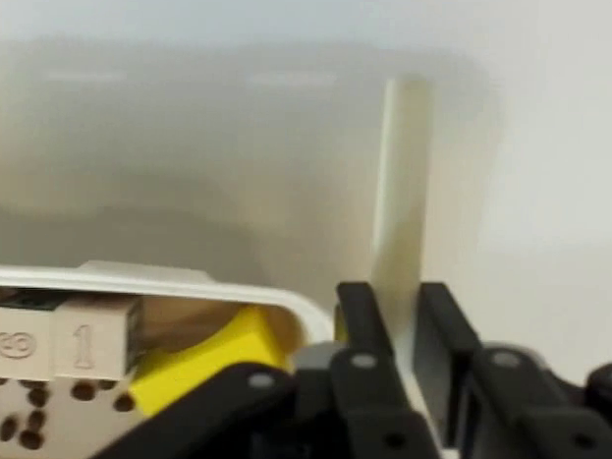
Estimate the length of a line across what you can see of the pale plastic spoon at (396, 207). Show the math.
Actual size ≈ 1.1 cm
Edge pixels: (375, 206), (425, 210)
Size in pixels = √((425 - 375)² + (210 - 206)²) = 50 px
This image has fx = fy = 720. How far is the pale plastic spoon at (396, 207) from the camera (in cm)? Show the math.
Distance from the camera = focal length · actual size / size in pixels = 720 · 1.1 / 50 = 15.8 cm
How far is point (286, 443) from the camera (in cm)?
12.0
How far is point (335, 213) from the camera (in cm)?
30.8
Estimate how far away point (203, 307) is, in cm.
32.5
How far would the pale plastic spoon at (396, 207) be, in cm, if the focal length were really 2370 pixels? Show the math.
Distance from the camera = focal length · actual size / size in pixels = 2370 · 1.1 / 50 = 52.1 cm
